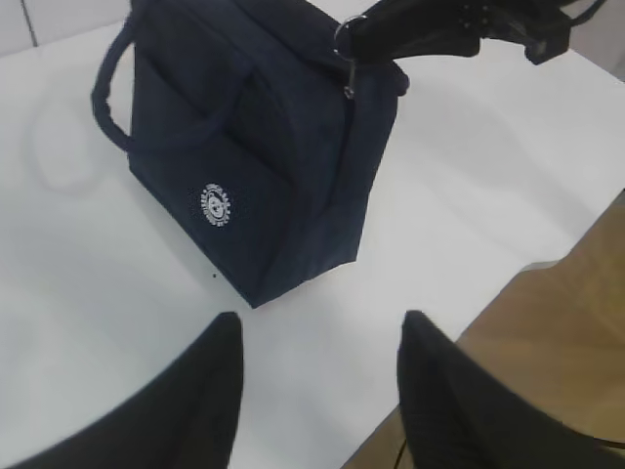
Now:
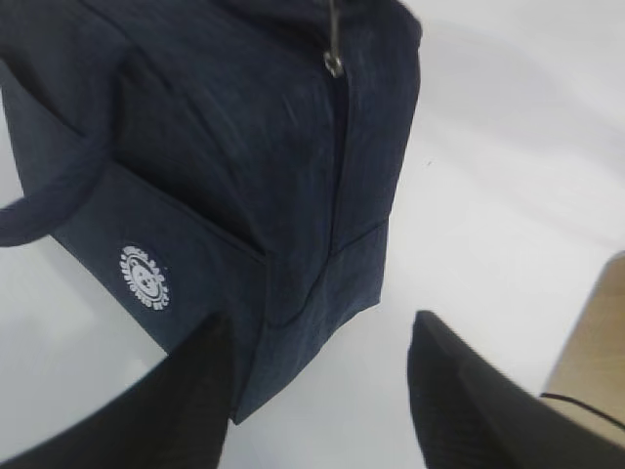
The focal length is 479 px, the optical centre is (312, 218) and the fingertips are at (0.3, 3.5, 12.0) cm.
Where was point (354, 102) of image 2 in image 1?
[357, 114]
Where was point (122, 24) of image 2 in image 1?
[250, 56]
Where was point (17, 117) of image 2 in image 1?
[145, 91]
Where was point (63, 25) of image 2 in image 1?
[212, 52]
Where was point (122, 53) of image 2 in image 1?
[248, 72]
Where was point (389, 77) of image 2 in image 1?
[379, 106]
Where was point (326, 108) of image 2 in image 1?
[341, 114]
